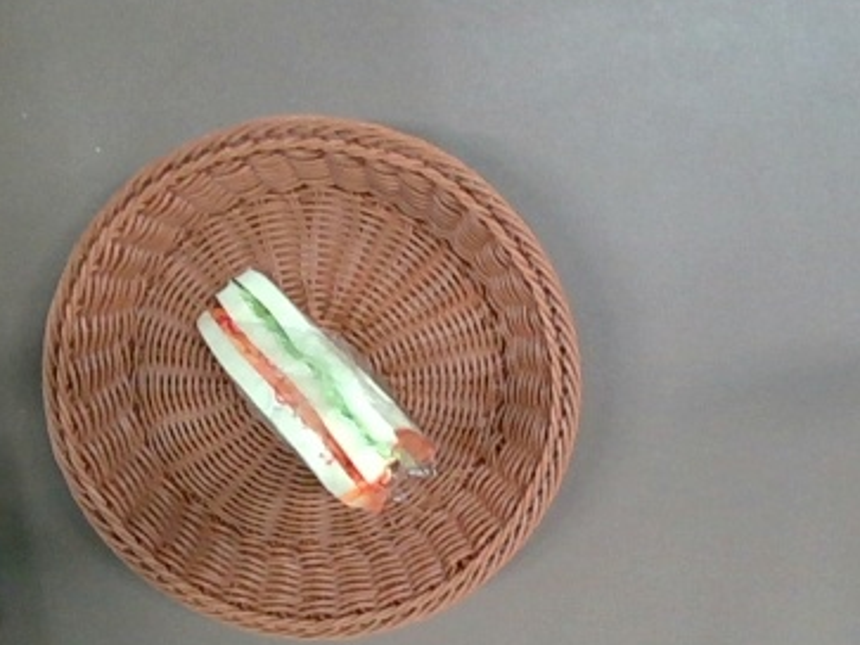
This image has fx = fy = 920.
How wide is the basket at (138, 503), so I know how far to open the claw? 11.5in.
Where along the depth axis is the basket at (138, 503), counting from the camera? 21.1in.
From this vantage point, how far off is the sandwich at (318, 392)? 18.1in.
